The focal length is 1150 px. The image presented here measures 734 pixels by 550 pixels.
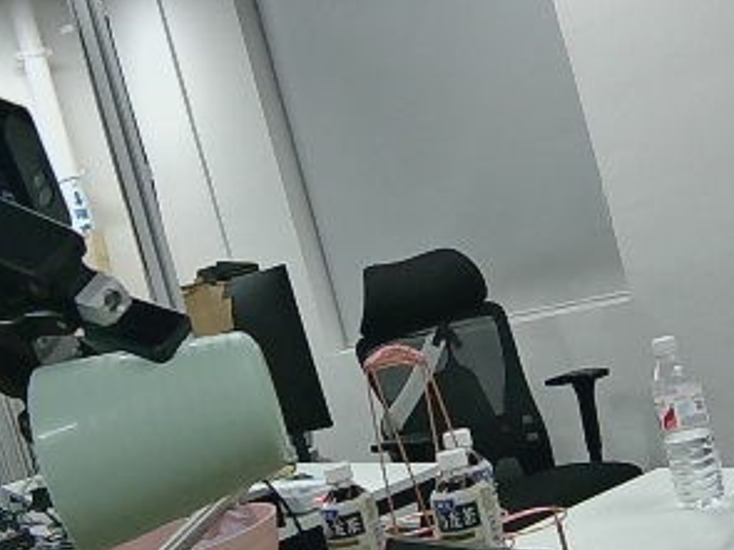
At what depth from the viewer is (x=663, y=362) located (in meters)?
1.50

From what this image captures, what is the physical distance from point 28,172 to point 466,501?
26.21 inches

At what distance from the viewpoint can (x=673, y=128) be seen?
3121 millimetres

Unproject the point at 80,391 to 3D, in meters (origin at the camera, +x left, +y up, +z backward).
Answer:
(0.116, -0.048, -0.472)

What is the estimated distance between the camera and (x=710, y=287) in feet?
10.25

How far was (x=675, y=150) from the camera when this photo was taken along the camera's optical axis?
312.8 centimetres

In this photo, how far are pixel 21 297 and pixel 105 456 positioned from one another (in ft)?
0.28

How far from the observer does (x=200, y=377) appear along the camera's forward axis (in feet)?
1.57

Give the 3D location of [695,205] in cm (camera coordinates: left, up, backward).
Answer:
(-89.4, 19.0, -310.8)

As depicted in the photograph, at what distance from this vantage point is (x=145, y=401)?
0.47 m

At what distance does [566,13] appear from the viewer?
3.35m

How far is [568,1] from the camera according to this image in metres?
3.33

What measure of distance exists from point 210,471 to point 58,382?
0.07 m

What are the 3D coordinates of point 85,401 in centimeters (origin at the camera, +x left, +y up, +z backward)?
(11.3, -5.1, -46.8)

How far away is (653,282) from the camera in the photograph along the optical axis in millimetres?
3293
